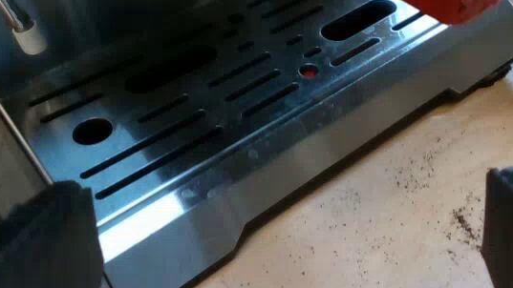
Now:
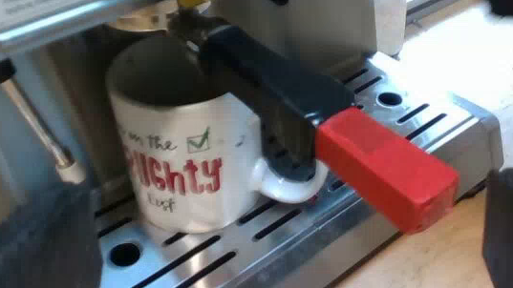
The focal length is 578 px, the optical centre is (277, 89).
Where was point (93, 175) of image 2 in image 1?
[55, 48]
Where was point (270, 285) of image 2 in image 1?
[262, 163]
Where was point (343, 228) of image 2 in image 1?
[346, 106]
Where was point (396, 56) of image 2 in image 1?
out of view
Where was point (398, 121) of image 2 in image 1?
out of view
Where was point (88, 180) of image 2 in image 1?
[50, 53]
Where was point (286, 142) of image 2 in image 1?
out of view
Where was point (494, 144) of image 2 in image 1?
out of view
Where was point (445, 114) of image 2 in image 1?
out of view
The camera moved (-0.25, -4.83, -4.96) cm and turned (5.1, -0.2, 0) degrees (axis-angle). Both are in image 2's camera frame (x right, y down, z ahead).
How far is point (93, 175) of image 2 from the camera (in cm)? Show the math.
In image 1: (55, 48)
Lens distortion: small
With the camera's turn undone = (55, 48) rotated by (-5.1, 0.2, 0) degrees = (58, 100)
Parallax in y = 100 − 175 = -75 px
Pixels from centre = 100 − 89 = 11 px
Depth = (focal length × move down − pixels from centre × move ahead) ÷ parallax = (578 × (-4.83) − 11 × (-4.96)) ÷ (-75) = (-2791.74 − (-54.56)) ÷ (-75) = -2737.18 ÷ (-75) = 36.5 cm
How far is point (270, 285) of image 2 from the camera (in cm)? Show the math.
In image 1: (262, 163)
Lens distortion: small
With the camera's turn undone = (262, 163) rotated by (-5.1, 0.2, 0) degrees = (264, 216)
Parallax in y = 216 − 285 = -69 px
Pixels from centre = 216 − 89 = 127 px
Depth = (focal length × move down − pixels from centre × move ahead) ÷ parallax = (578 × (-4.83) − 127 × (-4.96)) ÷ (-69) = (-2791.74 − (-629.92)) ÷ (-69) = -2161.82 ÷ (-69) = 31.3 cm
